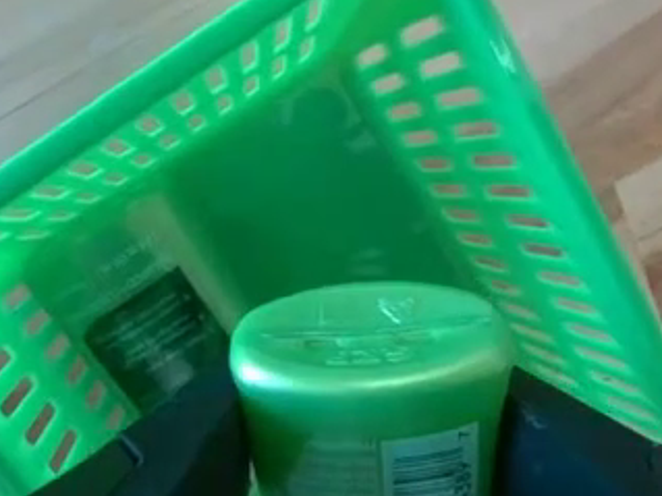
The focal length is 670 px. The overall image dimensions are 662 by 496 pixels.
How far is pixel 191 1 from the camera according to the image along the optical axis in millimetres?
160

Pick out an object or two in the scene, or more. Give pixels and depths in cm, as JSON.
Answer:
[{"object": "dark label", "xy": [148, 322], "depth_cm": 16.7}, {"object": "green bottle", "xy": [368, 416], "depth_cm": 7.7}, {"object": "green tray", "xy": [250, 210], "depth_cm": 16.8}]

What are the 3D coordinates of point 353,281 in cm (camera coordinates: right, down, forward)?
(0.6, 0.9, 17.6)

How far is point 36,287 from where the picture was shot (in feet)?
0.522

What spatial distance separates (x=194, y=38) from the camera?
0.360 feet

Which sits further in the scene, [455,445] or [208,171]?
[208,171]

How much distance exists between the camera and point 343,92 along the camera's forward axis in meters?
0.166

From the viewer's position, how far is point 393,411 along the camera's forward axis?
0.252 feet

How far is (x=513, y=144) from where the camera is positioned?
129mm

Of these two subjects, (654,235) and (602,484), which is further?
(654,235)

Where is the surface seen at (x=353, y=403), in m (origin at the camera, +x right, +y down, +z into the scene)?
(0.002, 0.018, 0.076)

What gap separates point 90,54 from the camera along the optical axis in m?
0.157

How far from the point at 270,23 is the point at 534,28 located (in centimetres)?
9.4

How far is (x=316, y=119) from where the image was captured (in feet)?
0.545

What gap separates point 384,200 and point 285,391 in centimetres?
10.0

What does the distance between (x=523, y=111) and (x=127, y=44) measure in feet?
0.306

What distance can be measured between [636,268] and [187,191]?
131 mm

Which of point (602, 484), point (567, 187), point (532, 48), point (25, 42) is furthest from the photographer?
point (532, 48)
